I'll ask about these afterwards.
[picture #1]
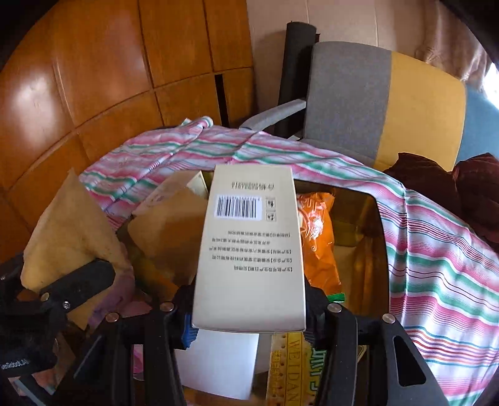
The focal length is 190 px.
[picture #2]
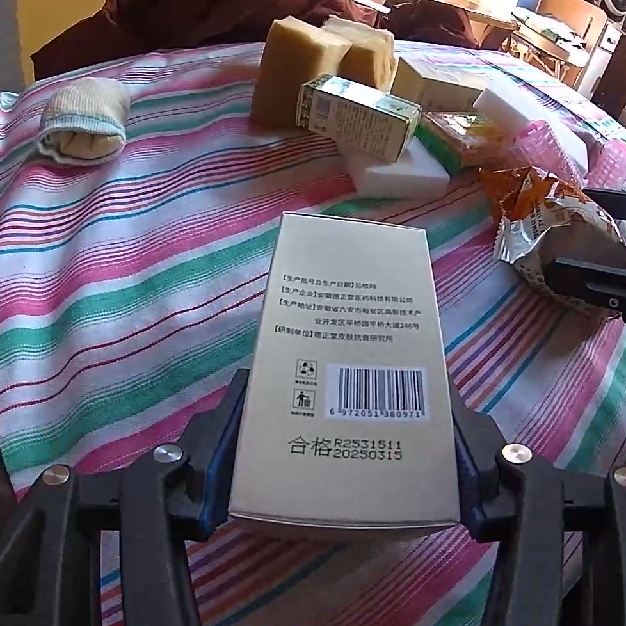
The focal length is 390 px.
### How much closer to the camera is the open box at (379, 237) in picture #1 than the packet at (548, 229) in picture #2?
0.025 m.

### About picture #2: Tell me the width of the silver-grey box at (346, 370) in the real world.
0.048 m.

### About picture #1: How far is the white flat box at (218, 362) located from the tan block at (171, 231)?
0.103 m.

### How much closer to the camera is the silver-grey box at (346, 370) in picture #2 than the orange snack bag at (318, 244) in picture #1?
0.057 m.

